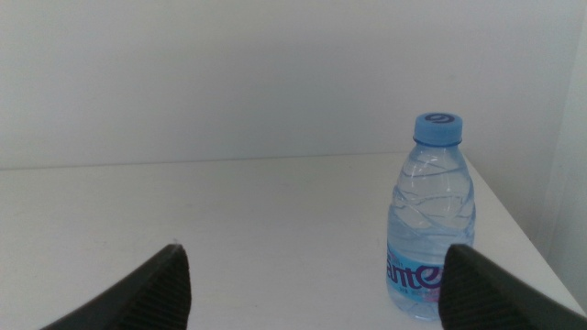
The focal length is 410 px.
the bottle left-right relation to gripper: Right
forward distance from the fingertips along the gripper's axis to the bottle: 16 cm
